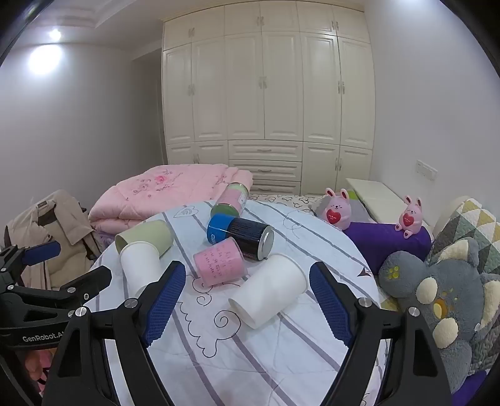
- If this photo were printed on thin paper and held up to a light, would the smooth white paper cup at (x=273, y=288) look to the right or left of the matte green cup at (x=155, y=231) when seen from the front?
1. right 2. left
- 1.
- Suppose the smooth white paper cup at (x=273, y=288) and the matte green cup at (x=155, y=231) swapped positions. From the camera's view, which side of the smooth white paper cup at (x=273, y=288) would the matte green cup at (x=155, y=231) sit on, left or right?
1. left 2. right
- 2.
